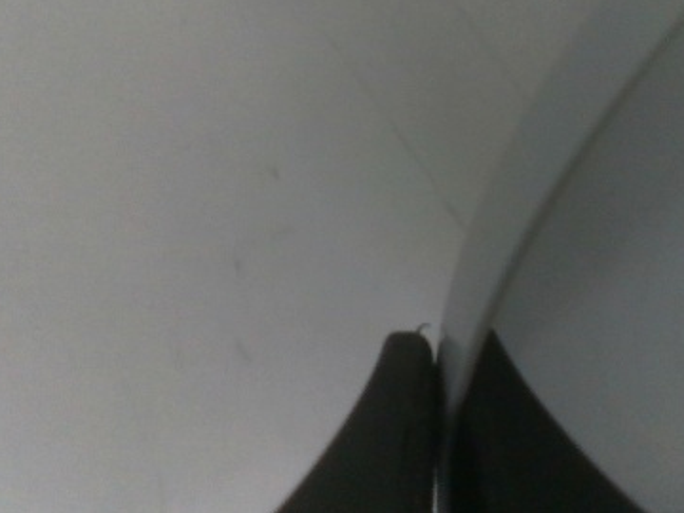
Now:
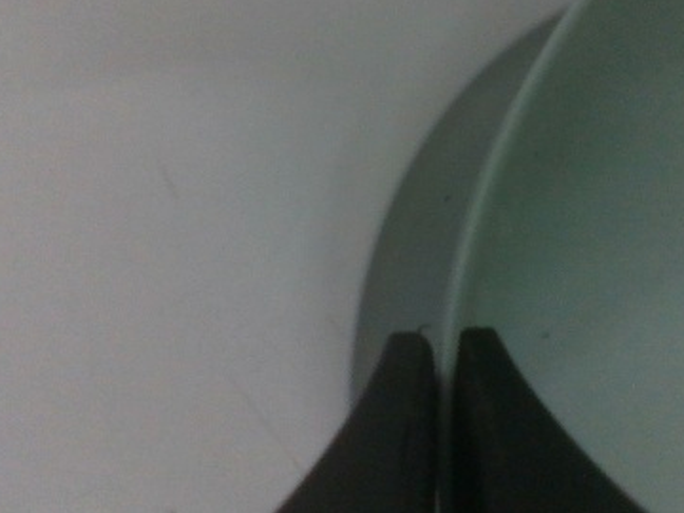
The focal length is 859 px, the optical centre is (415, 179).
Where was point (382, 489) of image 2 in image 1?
on the gripper
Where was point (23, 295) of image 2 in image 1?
out of view
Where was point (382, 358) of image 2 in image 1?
on the gripper
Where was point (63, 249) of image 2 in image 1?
out of view
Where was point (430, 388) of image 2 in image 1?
on the gripper
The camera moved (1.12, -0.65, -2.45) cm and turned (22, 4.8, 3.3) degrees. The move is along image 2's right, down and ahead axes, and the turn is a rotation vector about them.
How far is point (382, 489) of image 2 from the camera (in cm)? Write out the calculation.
In image 1: it moves with the camera, so can't triangulate
Depth ~ 7.9 cm
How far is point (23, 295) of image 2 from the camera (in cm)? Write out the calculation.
In image 1: out of view, so can't triangulate
Depth ~ 16.9 cm
